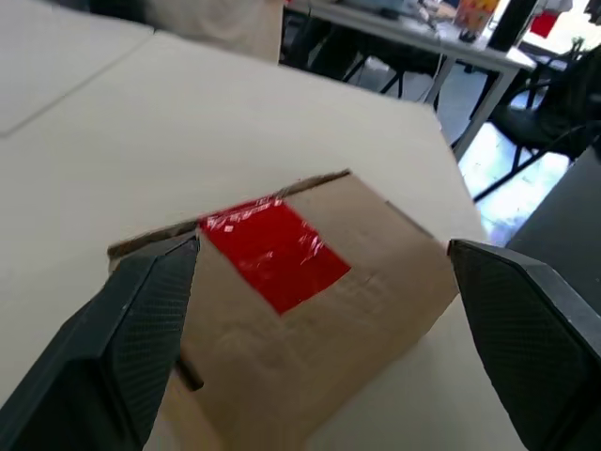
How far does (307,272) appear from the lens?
15.3cm

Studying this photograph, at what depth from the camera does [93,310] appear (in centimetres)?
6.3

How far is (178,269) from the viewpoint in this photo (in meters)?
0.087

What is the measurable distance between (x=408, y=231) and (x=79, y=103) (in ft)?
1.091

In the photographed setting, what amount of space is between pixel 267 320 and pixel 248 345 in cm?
1.2

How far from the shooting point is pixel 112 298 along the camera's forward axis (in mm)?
65

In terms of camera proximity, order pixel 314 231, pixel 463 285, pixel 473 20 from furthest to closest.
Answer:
pixel 473 20 > pixel 314 231 > pixel 463 285

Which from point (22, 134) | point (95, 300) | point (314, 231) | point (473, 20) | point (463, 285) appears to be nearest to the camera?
point (95, 300)

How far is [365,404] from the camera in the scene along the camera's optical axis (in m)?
0.160

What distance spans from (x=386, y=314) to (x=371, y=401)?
4.4cm

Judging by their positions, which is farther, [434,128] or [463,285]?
[434,128]

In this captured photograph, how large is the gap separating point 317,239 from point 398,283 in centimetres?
4.0

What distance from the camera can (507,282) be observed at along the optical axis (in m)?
0.076

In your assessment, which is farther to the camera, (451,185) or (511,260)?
(451,185)

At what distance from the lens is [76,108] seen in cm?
34.2

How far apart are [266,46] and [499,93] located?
0.702m

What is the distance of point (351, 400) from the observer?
0.161 m

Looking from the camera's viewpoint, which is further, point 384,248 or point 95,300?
point 384,248

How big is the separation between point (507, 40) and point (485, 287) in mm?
1245

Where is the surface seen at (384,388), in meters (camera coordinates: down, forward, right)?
(0.073, 0.167, 0.038)

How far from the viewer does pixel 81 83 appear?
38.3 cm

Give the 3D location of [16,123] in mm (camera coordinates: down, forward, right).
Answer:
(-86, 303, -235)

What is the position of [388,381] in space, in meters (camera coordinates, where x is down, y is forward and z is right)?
(0.071, 0.171, 0.041)
